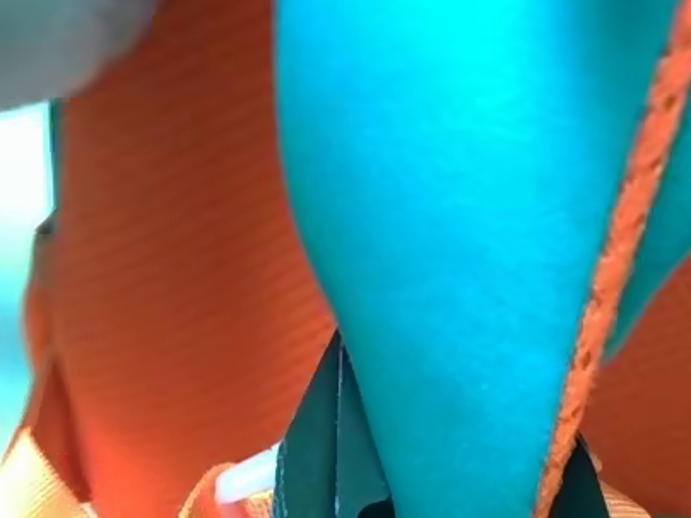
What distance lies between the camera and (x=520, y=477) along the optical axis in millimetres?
71

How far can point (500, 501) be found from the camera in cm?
7.2

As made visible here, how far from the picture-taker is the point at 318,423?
90mm

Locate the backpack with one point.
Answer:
[472, 204]

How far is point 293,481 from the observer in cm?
8.2

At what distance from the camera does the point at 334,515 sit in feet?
0.257

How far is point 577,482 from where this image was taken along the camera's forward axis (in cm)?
7.9

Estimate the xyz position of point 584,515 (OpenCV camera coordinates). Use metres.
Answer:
(0.027, 0.029, 0.075)

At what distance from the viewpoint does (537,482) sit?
0.071m

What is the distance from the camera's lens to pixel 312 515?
0.079m

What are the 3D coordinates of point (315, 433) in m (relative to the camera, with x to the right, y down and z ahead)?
(-0.004, 0.023, 0.088)
